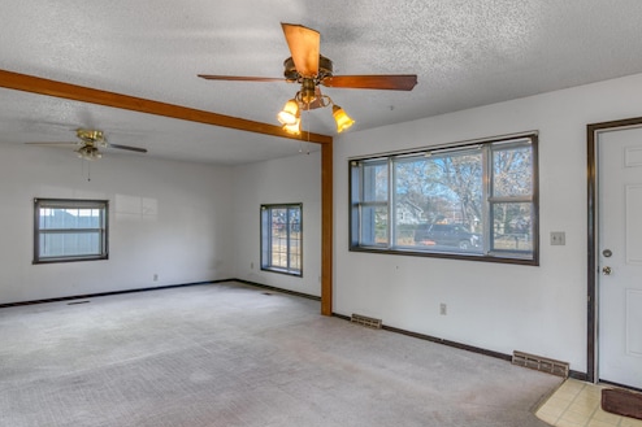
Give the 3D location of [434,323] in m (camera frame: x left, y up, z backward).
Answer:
(-1.31, -1.26, -4.33)

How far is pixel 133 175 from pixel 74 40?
5233mm

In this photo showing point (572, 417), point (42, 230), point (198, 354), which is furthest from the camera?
point (42, 230)

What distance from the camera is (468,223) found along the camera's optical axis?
4.13 metres

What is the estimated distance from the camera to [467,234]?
4.14 meters

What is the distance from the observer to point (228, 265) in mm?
8848

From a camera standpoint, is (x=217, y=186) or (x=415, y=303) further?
(x=217, y=186)

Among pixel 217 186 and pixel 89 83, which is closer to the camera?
pixel 89 83

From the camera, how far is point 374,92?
11.7ft

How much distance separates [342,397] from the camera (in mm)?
3007

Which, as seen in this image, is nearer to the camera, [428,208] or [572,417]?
[572,417]

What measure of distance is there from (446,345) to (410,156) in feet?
7.37

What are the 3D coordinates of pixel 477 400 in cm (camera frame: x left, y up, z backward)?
(-120, -143, -288)

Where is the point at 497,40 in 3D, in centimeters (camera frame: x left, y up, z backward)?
(-117, 114, -247)

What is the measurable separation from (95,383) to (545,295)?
4025 millimetres

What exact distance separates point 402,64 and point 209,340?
141 inches

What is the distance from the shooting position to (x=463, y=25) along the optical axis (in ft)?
7.54

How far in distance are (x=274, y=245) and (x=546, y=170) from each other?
5528mm

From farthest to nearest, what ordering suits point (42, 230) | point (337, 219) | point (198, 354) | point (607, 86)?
1. point (42, 230)
2. point (337, 219)
3. point (198, 354)
4. point (607, 86)

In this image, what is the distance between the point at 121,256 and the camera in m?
7.52

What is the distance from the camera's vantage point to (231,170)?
8.93 m

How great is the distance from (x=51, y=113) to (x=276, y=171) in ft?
12.3

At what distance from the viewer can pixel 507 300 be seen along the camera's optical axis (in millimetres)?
3690
